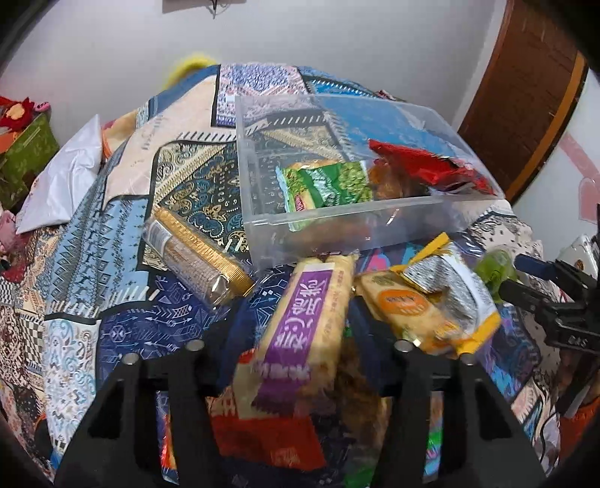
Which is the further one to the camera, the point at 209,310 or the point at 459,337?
the point at 209,310

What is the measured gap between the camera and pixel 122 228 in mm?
192

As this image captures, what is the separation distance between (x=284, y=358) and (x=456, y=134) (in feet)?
0.963

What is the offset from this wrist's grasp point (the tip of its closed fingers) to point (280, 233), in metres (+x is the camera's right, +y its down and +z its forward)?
(-0.011, -0.040, 0.003)

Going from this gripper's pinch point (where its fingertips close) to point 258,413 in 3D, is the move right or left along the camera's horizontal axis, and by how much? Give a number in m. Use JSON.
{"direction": "left", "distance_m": 0.021}

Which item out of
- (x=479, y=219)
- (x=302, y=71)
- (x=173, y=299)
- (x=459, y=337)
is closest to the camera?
(x=459, y=337)

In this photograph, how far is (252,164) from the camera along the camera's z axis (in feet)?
0.791

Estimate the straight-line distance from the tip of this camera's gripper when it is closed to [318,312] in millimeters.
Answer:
14

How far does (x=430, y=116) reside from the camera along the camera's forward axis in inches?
9.42

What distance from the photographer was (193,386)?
0.054 m

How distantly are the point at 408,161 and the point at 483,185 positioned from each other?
0.232 feet

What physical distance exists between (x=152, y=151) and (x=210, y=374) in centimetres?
29.8

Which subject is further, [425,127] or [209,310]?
[425,127]

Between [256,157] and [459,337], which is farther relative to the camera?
[256,157]

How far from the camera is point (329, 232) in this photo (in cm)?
14.8

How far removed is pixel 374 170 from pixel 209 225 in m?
0.173

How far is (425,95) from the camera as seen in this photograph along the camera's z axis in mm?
1331

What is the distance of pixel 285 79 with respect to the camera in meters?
0.357

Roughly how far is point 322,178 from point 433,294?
110mm

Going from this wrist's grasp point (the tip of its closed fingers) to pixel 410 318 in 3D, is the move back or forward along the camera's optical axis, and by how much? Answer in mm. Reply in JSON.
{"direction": "back", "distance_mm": 28}

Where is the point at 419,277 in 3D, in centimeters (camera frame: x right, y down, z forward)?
(7.3, 2.2, 12.7)

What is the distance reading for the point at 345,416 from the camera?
0.104 m

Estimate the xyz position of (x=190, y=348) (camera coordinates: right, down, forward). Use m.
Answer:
(-0.040, 0.039, 0.071)

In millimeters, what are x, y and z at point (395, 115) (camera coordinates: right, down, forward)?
(122, -165, 248)

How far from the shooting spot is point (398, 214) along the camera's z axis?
148 millimetres

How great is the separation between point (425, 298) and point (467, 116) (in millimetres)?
2246

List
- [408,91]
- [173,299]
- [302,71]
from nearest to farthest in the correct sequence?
1. [173,299]
2. [302,71]
3. [408,91]
